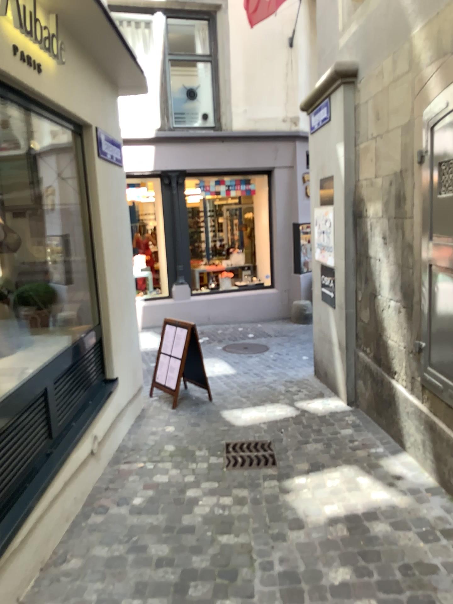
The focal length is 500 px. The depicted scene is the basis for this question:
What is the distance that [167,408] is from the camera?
4855mm

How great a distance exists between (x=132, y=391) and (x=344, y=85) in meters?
3.30

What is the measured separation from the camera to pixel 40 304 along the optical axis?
3721 mm

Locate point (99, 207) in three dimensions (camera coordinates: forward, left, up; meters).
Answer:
(3.67, 0.95, 0.68)

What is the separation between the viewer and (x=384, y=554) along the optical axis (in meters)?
2.35

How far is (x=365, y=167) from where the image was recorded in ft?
13.0

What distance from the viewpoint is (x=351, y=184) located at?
170 inches

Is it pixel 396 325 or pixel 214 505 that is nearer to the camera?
pixel 214 505

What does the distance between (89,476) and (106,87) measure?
2843mm

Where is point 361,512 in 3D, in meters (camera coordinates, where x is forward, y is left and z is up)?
(2.75, -0.74, -1.17)

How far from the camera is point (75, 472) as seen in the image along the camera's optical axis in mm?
2895

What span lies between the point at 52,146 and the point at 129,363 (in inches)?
77.2

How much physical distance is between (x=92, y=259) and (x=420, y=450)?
8.58ft

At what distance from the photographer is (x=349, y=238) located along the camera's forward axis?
14.6 ft

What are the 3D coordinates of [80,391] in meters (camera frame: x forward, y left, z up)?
(3.21, 0.95, -0.59)

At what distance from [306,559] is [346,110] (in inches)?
138

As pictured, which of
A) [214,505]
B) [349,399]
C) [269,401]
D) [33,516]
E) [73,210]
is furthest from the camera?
[269,401]

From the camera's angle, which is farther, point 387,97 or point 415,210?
point 387,97

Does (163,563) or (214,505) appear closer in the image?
(163,563)

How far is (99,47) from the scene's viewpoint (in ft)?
11.1

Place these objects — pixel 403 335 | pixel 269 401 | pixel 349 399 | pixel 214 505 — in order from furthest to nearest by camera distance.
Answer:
1. pixel 269 401
2. pixel 349 399
3. pixel 403 335
4. pixel 214 505

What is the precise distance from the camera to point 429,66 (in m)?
2.72

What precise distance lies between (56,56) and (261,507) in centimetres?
283
